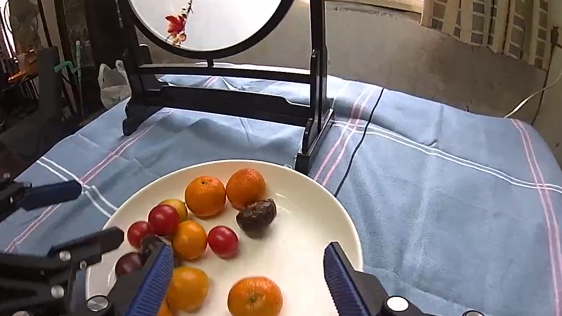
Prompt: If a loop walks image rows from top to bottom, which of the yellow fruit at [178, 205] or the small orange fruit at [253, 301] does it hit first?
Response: The yellow fruit.

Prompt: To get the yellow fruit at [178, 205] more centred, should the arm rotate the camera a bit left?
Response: Yes.

